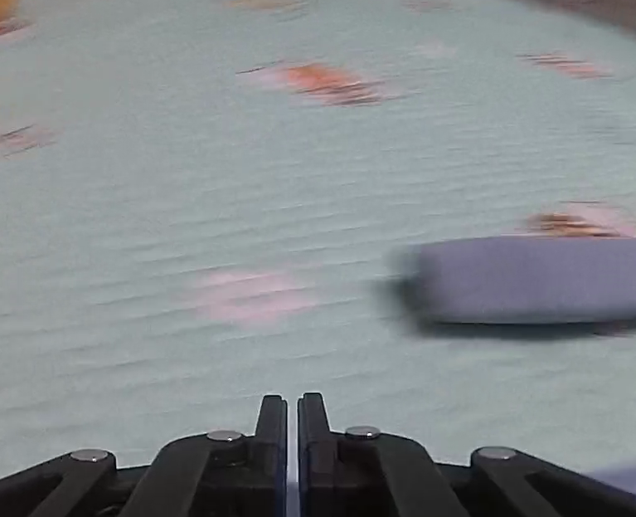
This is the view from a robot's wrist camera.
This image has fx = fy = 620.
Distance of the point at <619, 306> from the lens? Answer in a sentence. Its depth is about 32.6 centimetres.
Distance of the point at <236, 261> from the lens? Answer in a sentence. Its depth is about 32.5 centimetres.
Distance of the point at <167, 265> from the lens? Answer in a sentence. Its depth is about 31.3 centimetres.
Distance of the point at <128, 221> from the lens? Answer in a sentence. Its depth is about 33.9 centimetres.
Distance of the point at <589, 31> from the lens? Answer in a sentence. Its depth is about 121.0 centimetres.
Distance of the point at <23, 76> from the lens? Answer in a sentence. Its depth is about 50.4 centimetres.
